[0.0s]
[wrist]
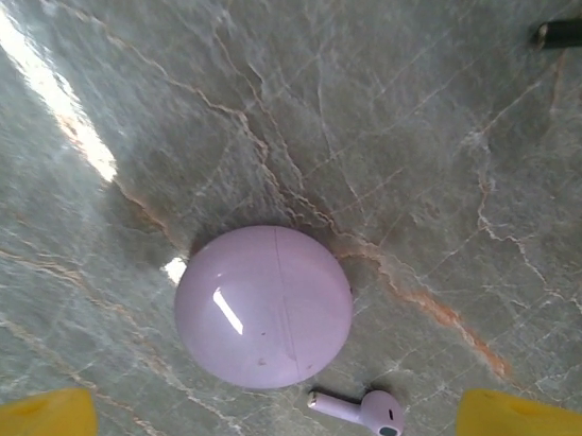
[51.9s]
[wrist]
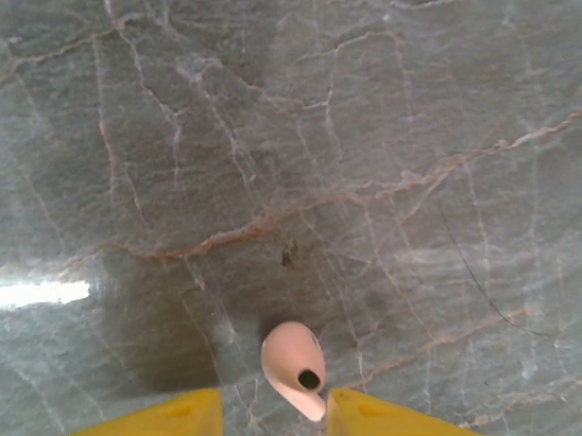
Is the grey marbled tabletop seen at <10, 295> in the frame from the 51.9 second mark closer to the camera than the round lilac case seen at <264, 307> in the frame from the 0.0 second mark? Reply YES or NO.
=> YES
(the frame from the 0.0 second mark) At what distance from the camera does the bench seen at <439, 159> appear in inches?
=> 4.4
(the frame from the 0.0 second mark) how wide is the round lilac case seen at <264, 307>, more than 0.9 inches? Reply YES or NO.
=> YES
